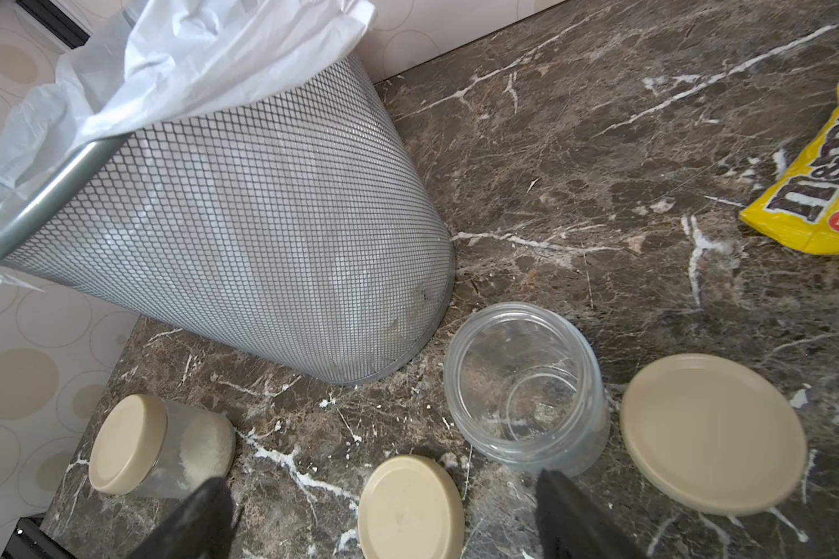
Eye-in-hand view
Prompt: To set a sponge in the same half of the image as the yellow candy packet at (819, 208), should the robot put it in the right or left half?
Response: right

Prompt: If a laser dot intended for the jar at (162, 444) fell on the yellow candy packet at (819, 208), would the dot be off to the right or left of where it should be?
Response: right

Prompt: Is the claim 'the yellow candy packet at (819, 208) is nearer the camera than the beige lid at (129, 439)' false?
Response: no

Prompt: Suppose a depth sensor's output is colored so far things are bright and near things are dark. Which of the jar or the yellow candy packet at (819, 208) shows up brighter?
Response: the jar

